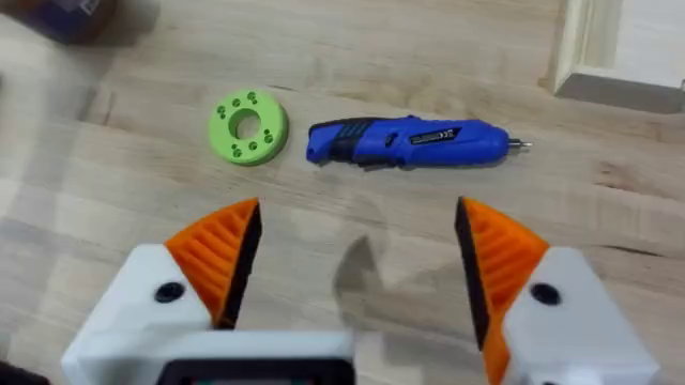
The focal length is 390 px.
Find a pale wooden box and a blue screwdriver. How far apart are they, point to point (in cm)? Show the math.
Pale wooden box: pixel (621, 44), depth ≈ 37.1 cm
Blue screwdriver: pixel (407, 141), depth ≈ 38.7 cm
Gap in the image plane ≈ 22.0 cm
Depth gap = 38.7 − 37.1 = 1.6 cm
Straight-line distance = √(gap in the image plane² + depth gap²) = √(22.0² + 1.6²) = 22.1 cm
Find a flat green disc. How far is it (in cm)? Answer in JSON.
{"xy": [247, 127], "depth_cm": 45.8}
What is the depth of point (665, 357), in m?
0.355
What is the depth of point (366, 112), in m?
0.445
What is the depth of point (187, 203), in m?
0.451
